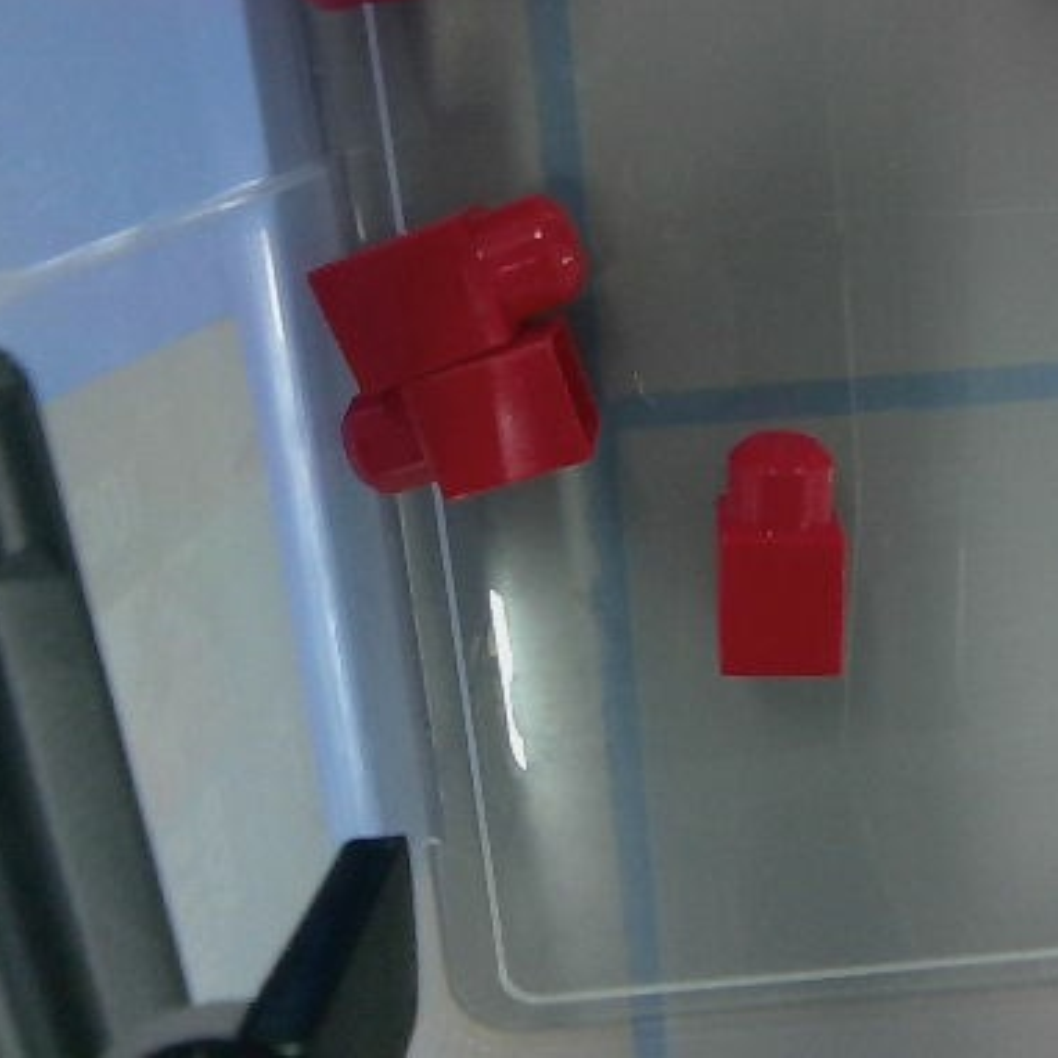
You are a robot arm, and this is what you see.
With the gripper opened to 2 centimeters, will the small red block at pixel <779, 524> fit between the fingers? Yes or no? no
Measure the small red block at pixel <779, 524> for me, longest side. 6.2 centimeters
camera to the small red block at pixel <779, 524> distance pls 32.5 centimeters
